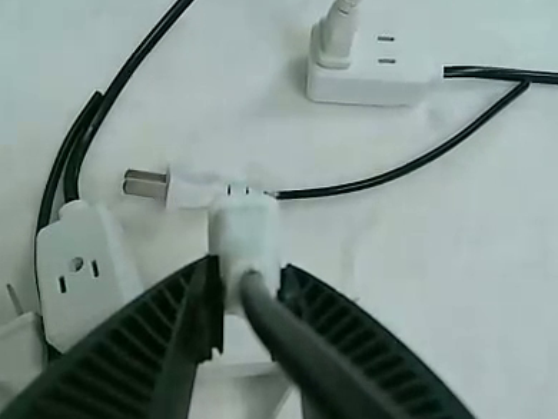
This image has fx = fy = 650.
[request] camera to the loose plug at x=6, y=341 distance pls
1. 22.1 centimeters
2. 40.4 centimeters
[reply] 1
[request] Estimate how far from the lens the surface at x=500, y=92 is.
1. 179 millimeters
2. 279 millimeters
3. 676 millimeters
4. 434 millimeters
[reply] 2
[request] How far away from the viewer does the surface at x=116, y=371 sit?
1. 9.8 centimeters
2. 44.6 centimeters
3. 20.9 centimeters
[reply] 1
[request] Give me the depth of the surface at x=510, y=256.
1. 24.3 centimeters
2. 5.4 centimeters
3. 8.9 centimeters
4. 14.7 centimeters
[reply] 1
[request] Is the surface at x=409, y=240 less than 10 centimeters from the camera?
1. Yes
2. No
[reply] 2
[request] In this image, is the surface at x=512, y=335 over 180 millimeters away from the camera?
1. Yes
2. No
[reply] 1
